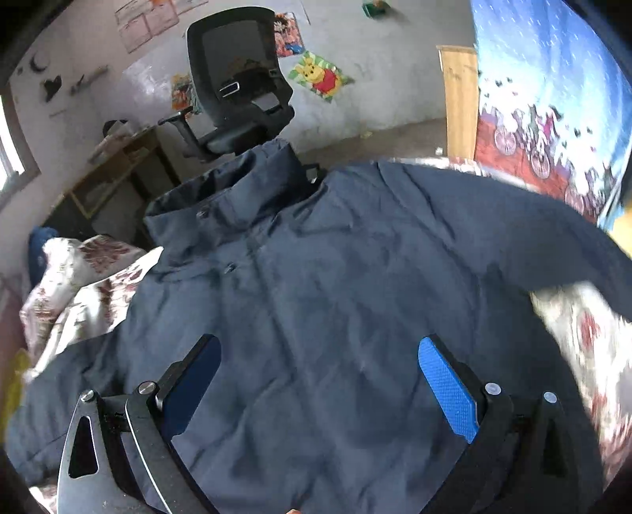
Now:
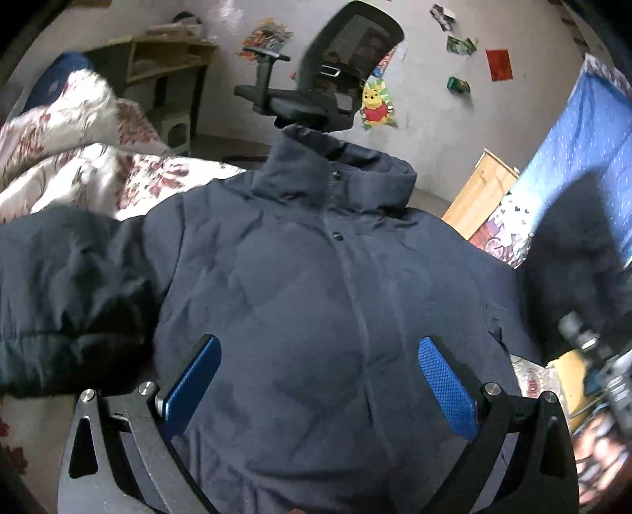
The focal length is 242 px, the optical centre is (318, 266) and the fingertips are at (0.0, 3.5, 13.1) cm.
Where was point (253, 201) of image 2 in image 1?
[168, 275]
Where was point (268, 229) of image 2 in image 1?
[172, 296]
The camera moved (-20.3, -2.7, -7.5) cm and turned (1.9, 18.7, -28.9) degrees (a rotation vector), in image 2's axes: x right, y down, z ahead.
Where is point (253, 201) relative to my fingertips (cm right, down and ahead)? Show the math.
Same point in image 1: (168, 275)
Lens distortion: too large to triangulate
Depth by eye ≈ 28.7 cm
Right of the camera ≈ -8.1 cm
Down from the camera ≈ -8.0 cm
Offset = (right, down, depth) - fingertips = (-8.1, -8.0, 28.7) - (0.0, 3.5, 13.1) = (-8.1, -11.5, 15.6) cm
Would closing now pinch that exact spot? no
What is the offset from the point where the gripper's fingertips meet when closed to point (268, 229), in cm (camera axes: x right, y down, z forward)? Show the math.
Same point in image 1: (172, 296)
Lens distortion: too large to triangulate
Depth by eye ≈ 26.2 cm
Right of the camera = (x - centre x) * depth / focal length = (268 - 318) * 26.2 / 242 = -5.4 cm
Down from the camera = (y - centre y) * depth / focal length = (229 - 266) * 26.2 / 242 = -4.0 cm
Offset = (right, down, depth) - fingertips = (-5.4, -4.0, 26.2) - (0.0, 3.5, 13.1) = (-5.4, -7.5, 13.1) cm
Would closing now pinch that exact spot? no
